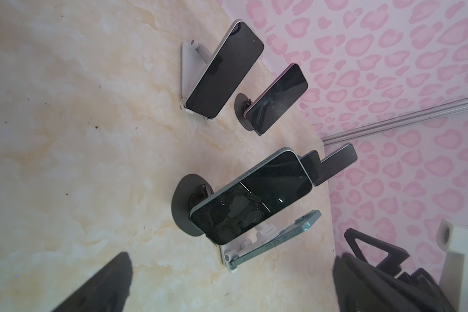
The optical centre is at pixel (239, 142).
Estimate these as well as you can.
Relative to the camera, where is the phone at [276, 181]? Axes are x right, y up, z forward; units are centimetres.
[5.2, -4.1, 24.8]
